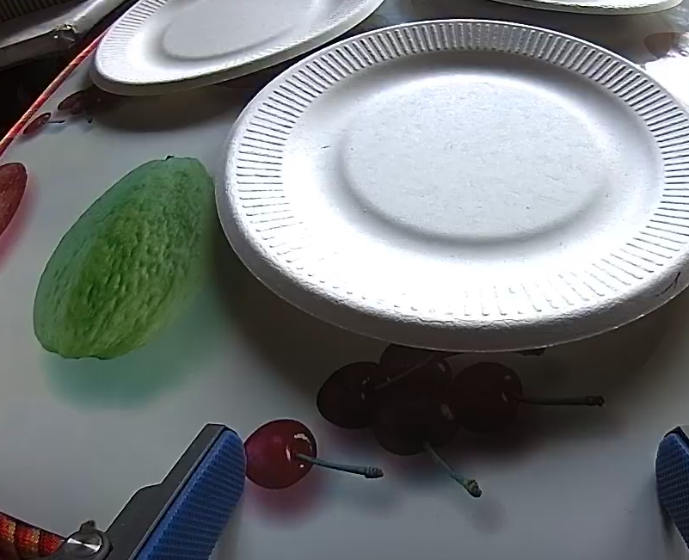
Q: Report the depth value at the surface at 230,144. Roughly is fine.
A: Approx. 18 cm
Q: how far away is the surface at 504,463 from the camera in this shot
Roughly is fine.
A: Approx. 11 cm
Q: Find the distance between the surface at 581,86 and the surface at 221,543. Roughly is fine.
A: Approx. 20 cm
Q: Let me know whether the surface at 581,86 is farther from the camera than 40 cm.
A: No
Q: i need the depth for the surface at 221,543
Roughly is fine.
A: Approx. 11 cm
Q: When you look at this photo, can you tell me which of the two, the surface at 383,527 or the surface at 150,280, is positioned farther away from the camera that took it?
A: The surface at 150,280
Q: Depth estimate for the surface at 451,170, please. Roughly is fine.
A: Approx. 17 cm
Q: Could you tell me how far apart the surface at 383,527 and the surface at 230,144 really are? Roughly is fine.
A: Approx. 13 cm
